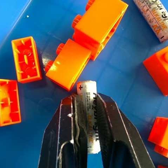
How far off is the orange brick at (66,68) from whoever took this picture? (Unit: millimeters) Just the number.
99
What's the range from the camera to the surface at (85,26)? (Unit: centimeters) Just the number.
9.0
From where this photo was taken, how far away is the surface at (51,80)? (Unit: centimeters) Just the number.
11.7
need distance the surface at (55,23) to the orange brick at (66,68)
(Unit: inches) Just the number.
2.1
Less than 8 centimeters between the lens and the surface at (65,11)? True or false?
False.
